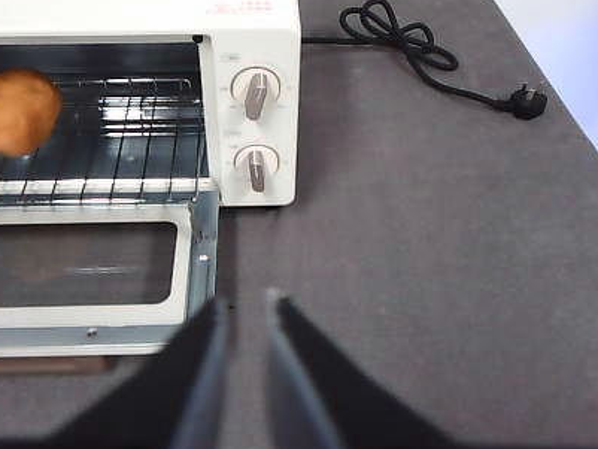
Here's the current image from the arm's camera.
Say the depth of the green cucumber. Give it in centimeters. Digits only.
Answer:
not in the image
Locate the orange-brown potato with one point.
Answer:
[11, 112]
